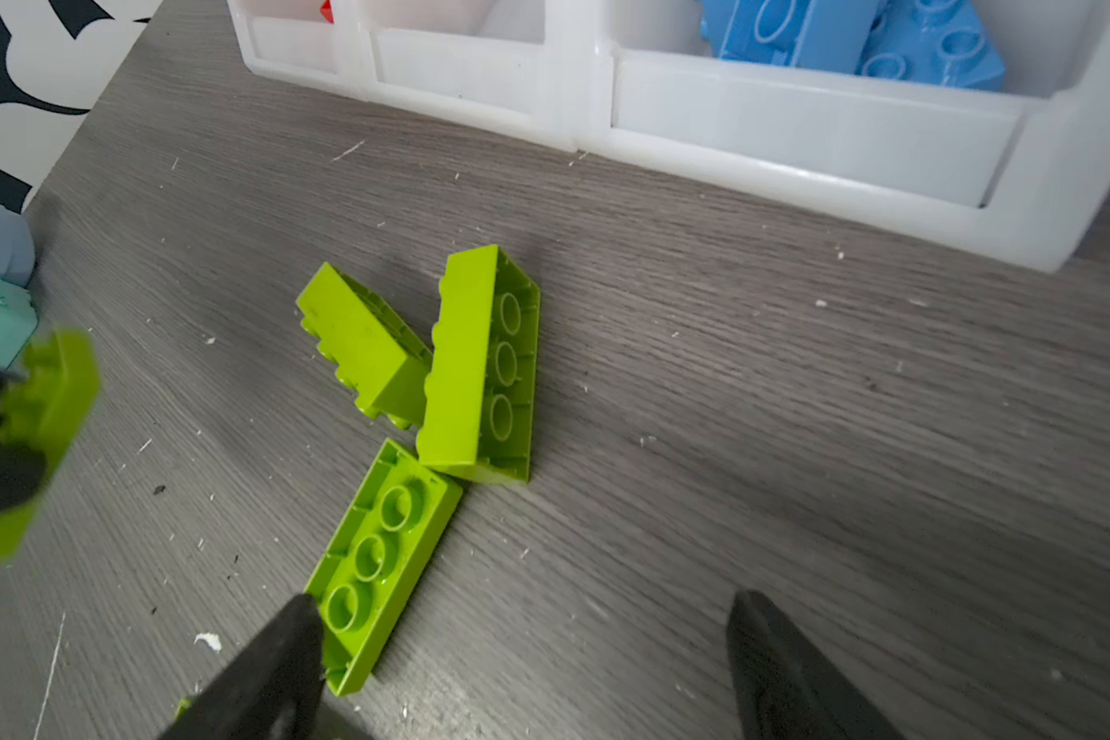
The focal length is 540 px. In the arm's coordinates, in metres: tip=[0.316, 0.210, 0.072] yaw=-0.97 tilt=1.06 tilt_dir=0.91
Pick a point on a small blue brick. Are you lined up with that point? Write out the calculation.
Small blue brick: at (927, 45)
Spot straight below the gripper: (632, 622)
Offset right in the picture ≈ 0.099 m
Offset up in the picture ≈ 0.119 m
Picture right, in the arm's axes = (cos(yaw), sin(yaw)) = (cos(-0.97), sin(-0.97)) = (0.565, -0.825)
Picture up, in the arm's axes = (-sin(yaw), cos(yaw)) = (0.825, 0.565)
Move = offset right * picture right + offset up * picture up = 0.099 * (0.565, -0.825) + 0.119 * (0.825, 0.565) = (0.154, -0.014) m
Goal = tip + move = (0.316, 0.210) + (0.154, -0.014) = (0.470, 0.196) m
Distance to move = sqrt(0.154^2 + (-0.014)^2) = 0.155 m
Lined up (within 0.02 m)? 0.155 >= 0.02, so no
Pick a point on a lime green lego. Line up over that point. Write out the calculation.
Lime green lego: at (367, 572)
Spot straight below the gripper: (632, 622)
Offset right in the picture ≈ -0.082 m
Offset up in the picture ≈ 0.015 m
Picture right, in the arm's axes = (cos(yaw), sin(yaw)) = (cos(-0.97), sin(-0.97)) = (0.565, -0.825)
Picture up, in the arm's axes = (-sin(yaw), cos(yaw)) = (0.825, 0.565)
Move = offset right * picture right + offset up * picture up = -0.082 * (0.565, -0.825) + 0.015 * (0.825, 0.565) = (-0.034, 0.076) m
Goal = tip + move = (0.316, 0.210) + (-0.034, 0.076) = (0.282, 0.286) m
Distance to move = sqrt((-0.034)^2 + 0.076^2) = 0.083 m
Lined up to begin with (within 0.02 m)? 0.083 >= 0.02, so no
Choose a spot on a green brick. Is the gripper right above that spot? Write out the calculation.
Green brick: at (367, 342)
Spot straight below the gripper: (632, 622)
Offset right in the picture ≈ -0.071 m
Offset up in the picture ≈ 0.078 m
Picture right, in the arm's axes = (cos(yaw), sin(yaw)) = (cos(-0.97), sin(-0.97)) = (0.565, -0.825)
Picture up, in the arm's axes = (-sin(yaw), cos(yaw)) = (0.825, 0.565)
Move = offset right * picture right + offset up * picture up = -0.071 * (0.565, -0.825) + 0.078 * (0.825, 0.565) = (0.024, 0.103) m
Goal = tip + move = (0.316, 0.210) + (0.024, 0.103) = (0.340, 0.313) m
Distance to move = sqrt(0.024^2 + 0.103^2) = 0.106 m
Lined up (within 0.02 m)? 0.106 >= 0.02, so no
